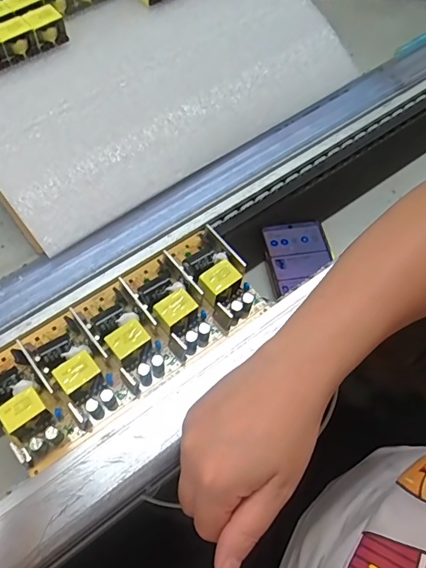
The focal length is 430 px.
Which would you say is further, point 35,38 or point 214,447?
point 35,38

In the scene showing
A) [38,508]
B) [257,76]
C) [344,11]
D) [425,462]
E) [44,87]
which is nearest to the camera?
[38,508]

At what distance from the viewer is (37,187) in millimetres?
349

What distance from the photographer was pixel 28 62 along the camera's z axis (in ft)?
1.266

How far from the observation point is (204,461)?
23.9 cm

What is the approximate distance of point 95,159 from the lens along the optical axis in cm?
37.0

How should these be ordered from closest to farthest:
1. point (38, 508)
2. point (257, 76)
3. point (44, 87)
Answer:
point (38, 508), point (44, 87), point (257, 76)

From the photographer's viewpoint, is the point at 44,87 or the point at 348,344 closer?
the point at 348,344

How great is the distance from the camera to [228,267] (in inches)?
13.94

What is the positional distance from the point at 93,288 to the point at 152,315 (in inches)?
2.28

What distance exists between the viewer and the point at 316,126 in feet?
1.485

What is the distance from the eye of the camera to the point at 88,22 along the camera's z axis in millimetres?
422

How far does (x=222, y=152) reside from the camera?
415 mm

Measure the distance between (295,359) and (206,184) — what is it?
202mm

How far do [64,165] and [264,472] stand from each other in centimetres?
28.1

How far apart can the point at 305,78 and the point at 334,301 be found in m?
0.287

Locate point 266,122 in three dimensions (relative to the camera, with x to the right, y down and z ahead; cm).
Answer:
(5.1, -15.6, 44.1)

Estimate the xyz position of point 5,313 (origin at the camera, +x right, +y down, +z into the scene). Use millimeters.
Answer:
(-161, 23, 326)

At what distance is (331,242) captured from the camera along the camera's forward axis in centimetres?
53.0

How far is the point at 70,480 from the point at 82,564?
21.7 cm

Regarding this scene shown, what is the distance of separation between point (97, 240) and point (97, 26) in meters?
0.209

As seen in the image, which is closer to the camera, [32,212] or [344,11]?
[32,212]

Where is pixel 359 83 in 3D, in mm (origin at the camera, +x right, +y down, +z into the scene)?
(153, -209, 485)
